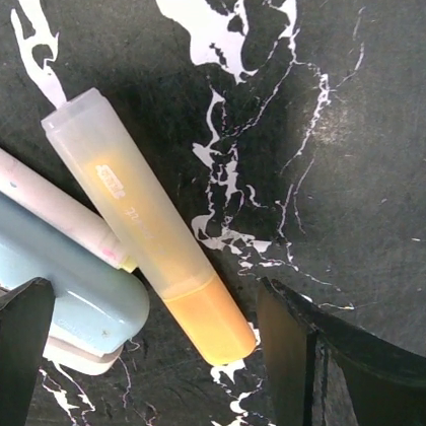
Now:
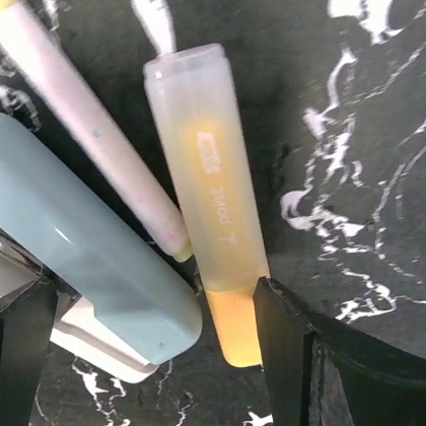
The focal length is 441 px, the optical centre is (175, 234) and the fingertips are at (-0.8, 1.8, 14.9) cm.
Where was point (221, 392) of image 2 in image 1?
[181, 403]
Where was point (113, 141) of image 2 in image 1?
[34, 188]
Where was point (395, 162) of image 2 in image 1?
[284, 183]
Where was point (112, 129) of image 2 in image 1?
[30, 177]
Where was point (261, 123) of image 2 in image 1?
[158, 159]
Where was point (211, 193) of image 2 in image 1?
[127, 214]
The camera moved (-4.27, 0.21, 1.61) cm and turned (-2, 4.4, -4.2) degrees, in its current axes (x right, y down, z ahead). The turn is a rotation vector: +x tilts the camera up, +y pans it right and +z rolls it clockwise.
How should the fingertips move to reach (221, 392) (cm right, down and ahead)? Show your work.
Same point in image 1: (181, 403)
Lens distortion: small
Without the rotation = (181, 403) rotated by (2, -4.4, 4.2) degrees = (136, 385)
Parallax in x = 136 - 221 = -85 px
Pixels from centre = 136 - 175 = -39 px
Depth = (focal length × move right - pixels from centre × move ahead) / parallax = (441 × (-4.27) - (-39) × 1.61) / (-85) = (-1883.07 - (-62.79)) / (-85) = -1820.28 / (-85) = 21.4 cm
Right of the camera = (x - centre x) × depth / focal length = (221 - 175) × 21.4 / 441 = 2.2 cm
Down from the camera = (y - centre y) × depth / focal length = (392 - 234) × 21.4 / 441 = 7.7 cm
From the fingertips = (right, down, depth) - fingertips = (2.2, 7.7, 21.4) - (-0.8, 1.8, 14.9) = (3.0, 5.9, 6.5) cm
Between the fingers? no
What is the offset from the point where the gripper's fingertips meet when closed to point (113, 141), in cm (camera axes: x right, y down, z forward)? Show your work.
Same point in image 1: (34, 188)
Lens distortion: small
Without the rotation = (34, 188) rotated by (2, -4.4, 4.2) degrees = (-1, 159)
Parallax in x = -1 - 113 = -114 px
Pixels from centre = -1 - 175 = -176 px
Depth = (focal length × move right - pixels from centre × move ahead) / parallax = (441 × (-4.27) - (-176) × 1.61) / (-114) = (-1883.07 - (-283.36)) / (-114) = -1599.71 / (-114) = 14.0 cm
Right of the camera = (x - centre x) × depth / focal length = (113 - 175) × 14.0 / 441 = -2.0 cm
Down from the camera = (y - centre y) × depth / focal length = (141 - 234) × 14.0 / 441 = -3.0 cm
From the fingertips = (right, down, depth) - fingertips = (-2.0, -3.0, 14.0) - (-0.8, 1.8, 14.9) = (-1.2, -4.8, -0.9) cm
Between the fingers? no
